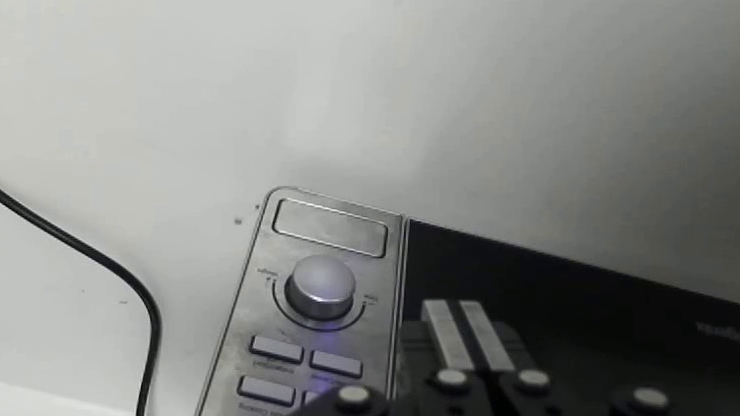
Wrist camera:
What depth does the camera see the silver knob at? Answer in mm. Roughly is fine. 316 mm.
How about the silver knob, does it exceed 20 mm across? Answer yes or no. Yes.
